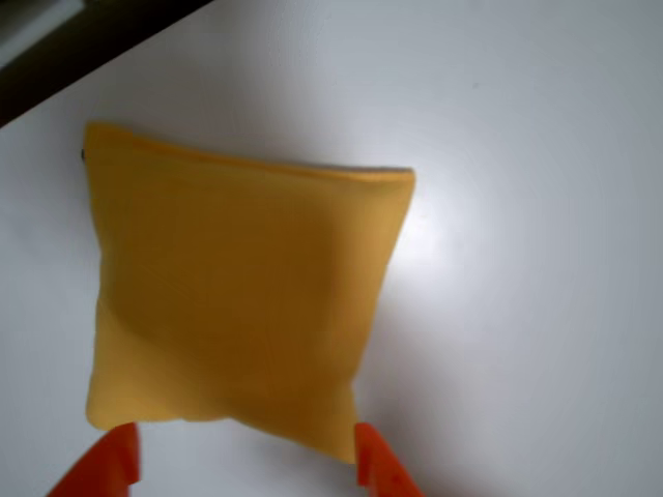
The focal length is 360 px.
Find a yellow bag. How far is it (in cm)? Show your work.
Pixel: (239, 296)
Edges: (99, 275), (372, 317)
Size in the image = √((372 − 99)² + (317 − 275)²) = 276 px
Physical size ≈ 11.9 cm
Distance from the camera = focal length × physical size ÷ size in the image = 360 × 11.9 ÷ 276 = 15.5 cm
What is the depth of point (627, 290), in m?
0.161
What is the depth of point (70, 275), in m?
0.156
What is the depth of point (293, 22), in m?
0.122
